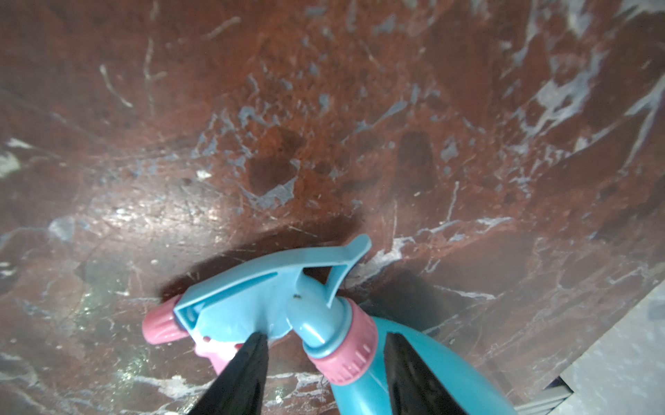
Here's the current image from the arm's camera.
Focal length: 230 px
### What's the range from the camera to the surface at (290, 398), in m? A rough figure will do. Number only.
0.17

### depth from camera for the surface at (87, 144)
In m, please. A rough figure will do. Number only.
0.07

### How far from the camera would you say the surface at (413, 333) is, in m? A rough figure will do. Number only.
0.11

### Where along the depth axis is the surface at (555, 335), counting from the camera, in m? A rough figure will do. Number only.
0.21

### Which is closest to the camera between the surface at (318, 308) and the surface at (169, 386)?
surface at (318, 308)

